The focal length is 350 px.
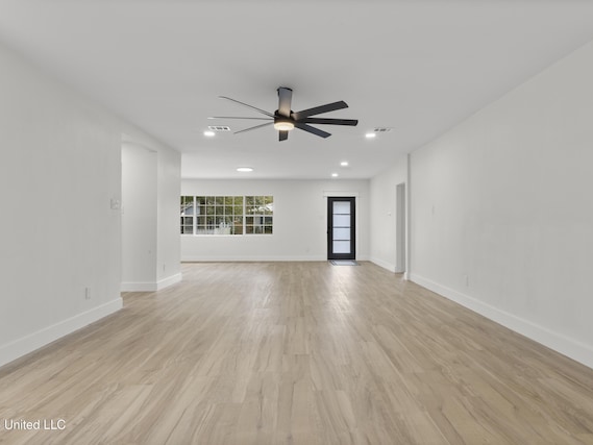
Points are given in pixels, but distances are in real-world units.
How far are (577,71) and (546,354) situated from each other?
7.46 feet

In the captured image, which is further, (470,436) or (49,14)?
(49,14)

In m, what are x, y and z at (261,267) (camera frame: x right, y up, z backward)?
(-0.90, -1.15, -8.94)

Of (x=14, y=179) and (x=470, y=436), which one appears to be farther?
(x=14, y=179)

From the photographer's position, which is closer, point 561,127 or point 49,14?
point 49,14

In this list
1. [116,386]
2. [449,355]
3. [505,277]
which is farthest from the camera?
[505,277]

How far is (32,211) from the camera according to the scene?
9.88 ft

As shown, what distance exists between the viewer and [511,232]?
349cm

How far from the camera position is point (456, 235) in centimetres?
466

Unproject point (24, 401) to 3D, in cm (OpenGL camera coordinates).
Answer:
(-158, -104, -207)

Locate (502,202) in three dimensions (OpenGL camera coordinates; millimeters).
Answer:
(2212, 212, -3643)

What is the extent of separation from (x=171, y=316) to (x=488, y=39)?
406 cm

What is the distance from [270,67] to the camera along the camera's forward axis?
3038mm

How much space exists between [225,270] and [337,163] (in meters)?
3.62

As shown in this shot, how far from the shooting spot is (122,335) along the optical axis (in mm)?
3366

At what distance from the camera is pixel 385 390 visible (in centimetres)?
213

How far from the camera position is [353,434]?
1686 mm

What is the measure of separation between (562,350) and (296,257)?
790cm

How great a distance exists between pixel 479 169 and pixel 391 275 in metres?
3.63

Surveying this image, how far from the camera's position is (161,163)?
577 cm

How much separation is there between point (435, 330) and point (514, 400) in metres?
1.39

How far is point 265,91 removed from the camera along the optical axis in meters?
3.56

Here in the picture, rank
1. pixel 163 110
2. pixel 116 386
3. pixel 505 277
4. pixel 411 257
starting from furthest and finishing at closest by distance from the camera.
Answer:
pixel 411 257
pixel 163 110
pixel 505 277
pixel 116 386
